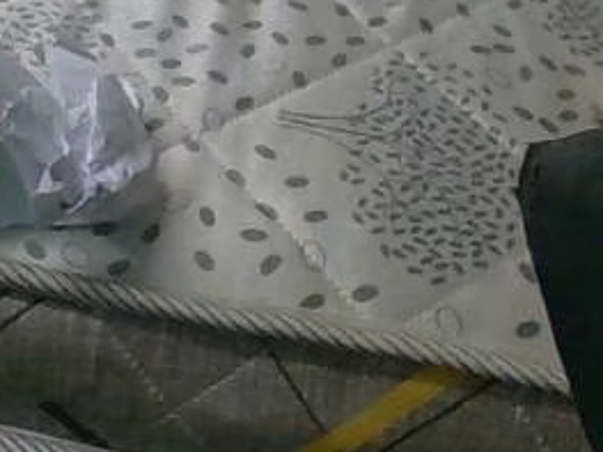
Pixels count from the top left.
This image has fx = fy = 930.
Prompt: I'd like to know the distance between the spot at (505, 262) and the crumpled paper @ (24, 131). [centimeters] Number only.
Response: 17.5

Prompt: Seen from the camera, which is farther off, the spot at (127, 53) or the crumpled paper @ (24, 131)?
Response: spot at (127, 53)

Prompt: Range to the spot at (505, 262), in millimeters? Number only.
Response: 347

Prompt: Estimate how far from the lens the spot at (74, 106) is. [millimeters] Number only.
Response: 286

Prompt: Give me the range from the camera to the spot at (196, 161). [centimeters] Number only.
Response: 34.8

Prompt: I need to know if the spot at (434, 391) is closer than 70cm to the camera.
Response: Yes

